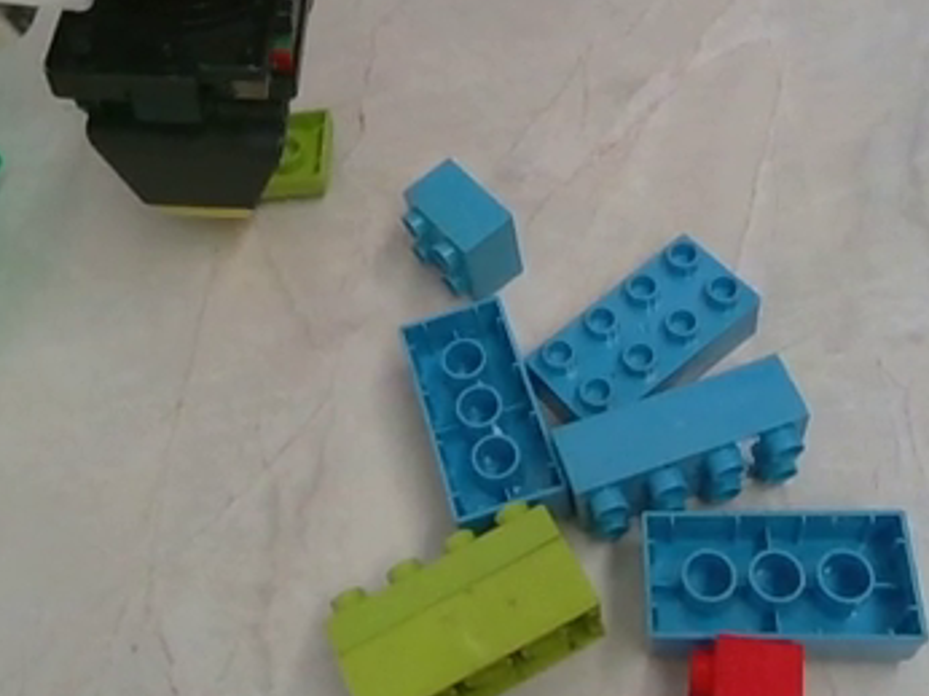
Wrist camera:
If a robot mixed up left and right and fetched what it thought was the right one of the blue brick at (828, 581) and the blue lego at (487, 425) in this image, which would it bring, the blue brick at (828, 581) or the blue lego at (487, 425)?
the blue lego
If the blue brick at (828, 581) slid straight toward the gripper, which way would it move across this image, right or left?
left
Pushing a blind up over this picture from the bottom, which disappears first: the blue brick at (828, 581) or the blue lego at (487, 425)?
the blue brick
